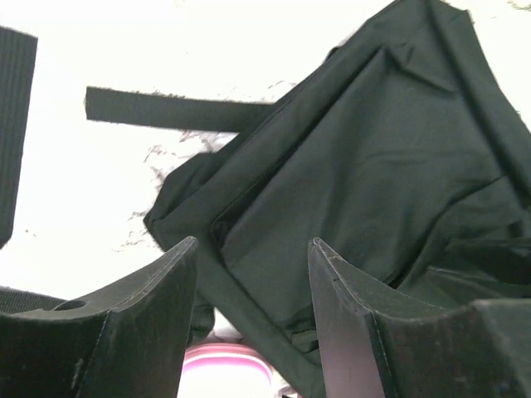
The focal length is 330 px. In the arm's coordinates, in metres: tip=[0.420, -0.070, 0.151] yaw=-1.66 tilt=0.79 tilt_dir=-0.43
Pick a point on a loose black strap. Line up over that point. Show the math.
Loose black strap: at (166, 109)
Where the gripper would land: (217, 211)
Offset right in the picture ≈ -0.032 m
Offset up in the picture ≈ 0.075 m
Picture right, in the arm's axes = (cos(yaw), sin(yaw)) = (cos(-1.66), sin(-1.66)) = (-0.089, -0.996)
Picture up, in the arm's axes = (-sin(yaw), cos(yaw)) = (0.996, -0.089)
Move = offset right * picture right + offset up * picture up = -0.032 * (-0.089, -0.996) + 0.075 * (0.996, -0.089) = (0.078, 0.025) m
Target = tip + move = (0.420, -0.070) + (0.078, 0.025) = (0.498, -0.045) m
Distance to move = sqrt(0.078^2 + 0.025^2) = 0.082 m
Lined up already (within 0.02 m)? 0.082 >= 0.02, so no
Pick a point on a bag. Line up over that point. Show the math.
Bag: at (357, 166)
Where the gripper would land: (217, 211)
Offset right in the picture ≈ 0.119 m
Offset up in the picture ≈ 0.032 m
Picture right, in the arm's axes = (cos(yaw), sin(yaw)) = (cos(-1.66), sin(-1.66)) = (-0.089, -0.996)
Picture up, in the arm's axes = (-sin(yaw), cos(yaw)) = (0.996, -0.089)
Move = offset right * picture right + offset up * picture up = 0.119 * (-0.089, -0.996) + 0.032 * (0.996, -0.089) = (0.021, -0.121) m
Target = tip + move = (0.420, -0.070) + (0.021, -0.121) = (0.441, -0.191) m
Distance to move = sqrt(0.021^2 + (-0.121)^2) = 0.123 m
Lined up already (within 0.02 m)? 0.123 >= 0.02, so no
